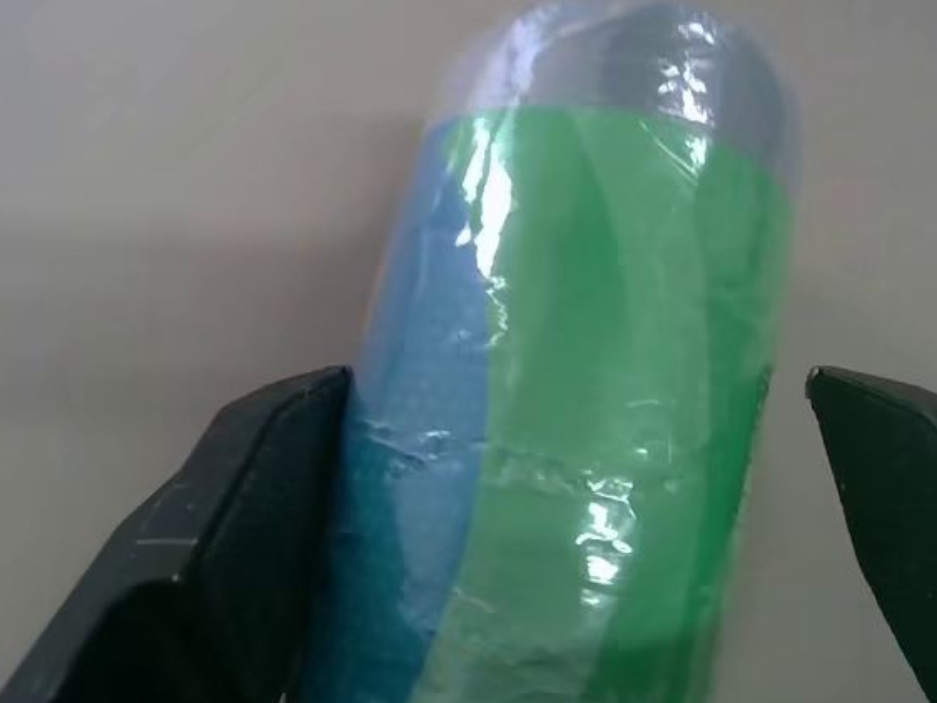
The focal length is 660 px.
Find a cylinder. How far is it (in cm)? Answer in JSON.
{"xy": [578, 429], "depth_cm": 7.0}
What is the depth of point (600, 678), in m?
0.064
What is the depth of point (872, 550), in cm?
7.8
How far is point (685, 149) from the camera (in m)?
0.079
